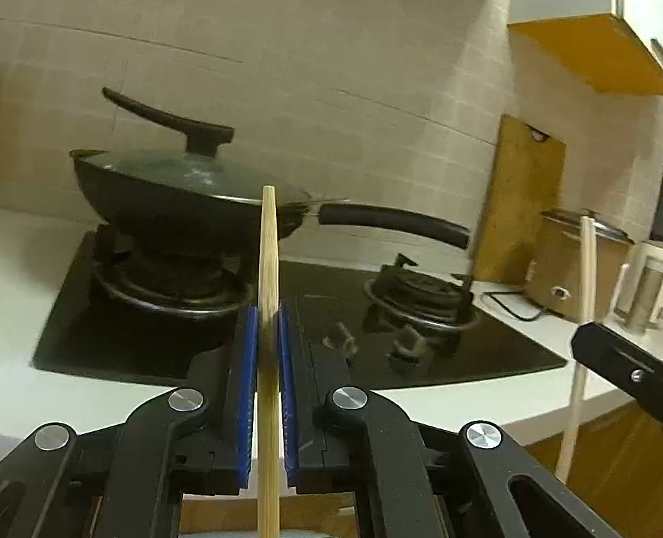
- Is the point at (347, 446) more distant from the camera than 20 centimeters?
= No
- Which sits further from the lens, the point at (189, 31) or the point at (531, 384)?
= point at (189, 31)
- Tell me the distance from the camera to the point at (519, 315). [centimetres] Leave out the unit.
= 87.5
- Now determine: the point at (124, 186) or the point at (121, 389), which is farther from the camera?
= point at (124, 186)
